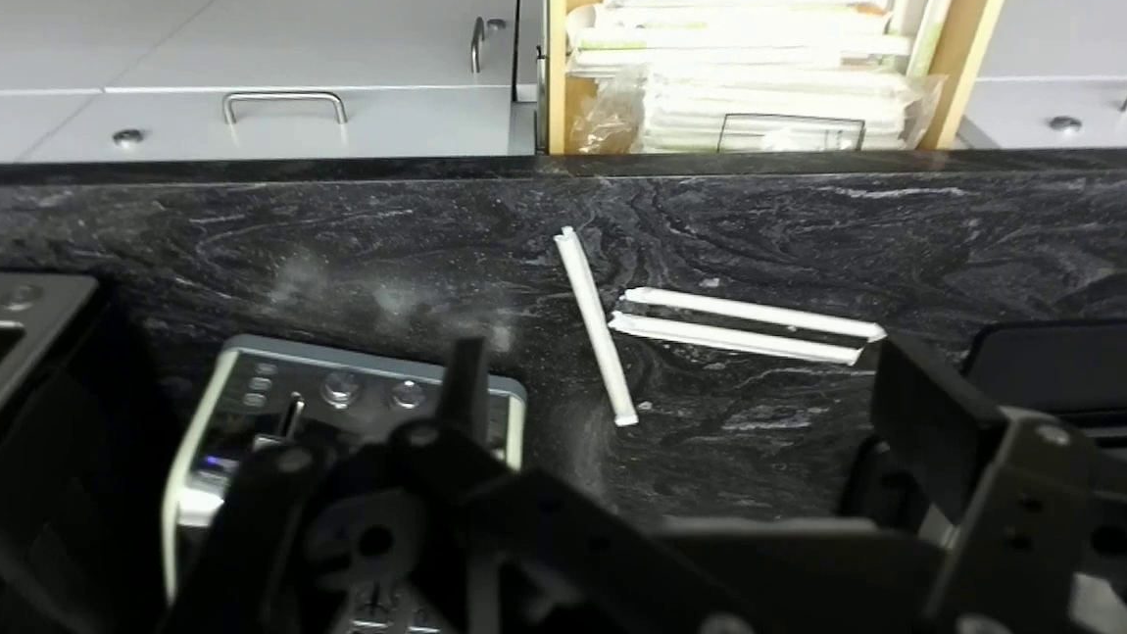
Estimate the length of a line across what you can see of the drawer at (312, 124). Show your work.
Real size ≈ 41.9 cm
Edge pixels: (61, 128), (510, 121)
Size in the image = √((510 − 61)² + (128 − 121)²) = 449 px
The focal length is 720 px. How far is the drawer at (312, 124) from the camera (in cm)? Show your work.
Depth = focal length × real size / size in the image = 720 × 41.9 / 449 = 67.2 cm
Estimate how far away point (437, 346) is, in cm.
66.2
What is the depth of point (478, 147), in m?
0.62
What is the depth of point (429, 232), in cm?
58.7
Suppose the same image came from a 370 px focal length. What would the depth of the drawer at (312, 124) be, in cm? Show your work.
Depth = focal length × real size / size in the image = 370 × 41.9 / 449 = 34.5 cm
